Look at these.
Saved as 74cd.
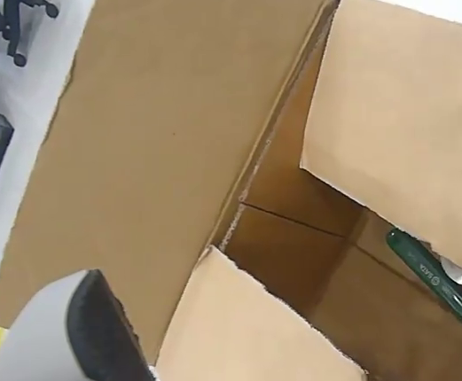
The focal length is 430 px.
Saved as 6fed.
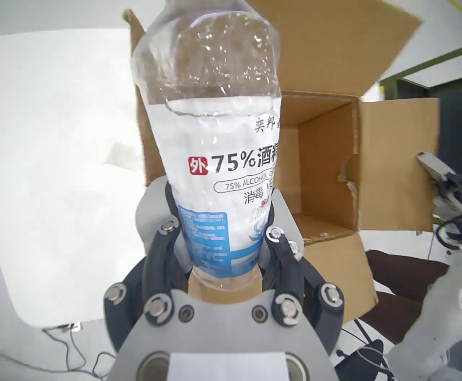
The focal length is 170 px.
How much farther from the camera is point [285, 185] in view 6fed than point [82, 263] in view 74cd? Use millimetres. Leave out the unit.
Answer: 111
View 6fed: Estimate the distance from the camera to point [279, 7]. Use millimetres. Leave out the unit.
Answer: 148
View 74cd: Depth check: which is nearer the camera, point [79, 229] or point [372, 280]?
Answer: point [79, 229]
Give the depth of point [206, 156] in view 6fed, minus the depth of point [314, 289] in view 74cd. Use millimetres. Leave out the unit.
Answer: -355
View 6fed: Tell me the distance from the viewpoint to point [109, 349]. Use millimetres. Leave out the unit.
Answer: 905
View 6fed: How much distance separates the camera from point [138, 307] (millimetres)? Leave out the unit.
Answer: 70
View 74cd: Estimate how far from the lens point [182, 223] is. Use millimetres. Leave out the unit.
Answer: 333
